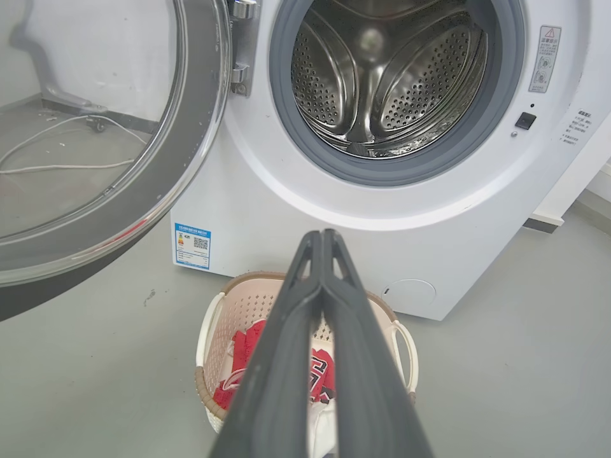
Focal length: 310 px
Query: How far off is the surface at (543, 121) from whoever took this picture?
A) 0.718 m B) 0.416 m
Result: B)
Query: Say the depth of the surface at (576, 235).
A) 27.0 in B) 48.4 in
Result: B)
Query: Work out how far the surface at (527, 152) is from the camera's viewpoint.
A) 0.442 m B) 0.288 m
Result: A)
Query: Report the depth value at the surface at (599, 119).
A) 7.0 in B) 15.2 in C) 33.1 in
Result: B)
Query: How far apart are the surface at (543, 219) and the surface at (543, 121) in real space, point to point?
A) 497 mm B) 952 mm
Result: B)
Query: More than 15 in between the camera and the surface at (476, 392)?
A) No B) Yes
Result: B)
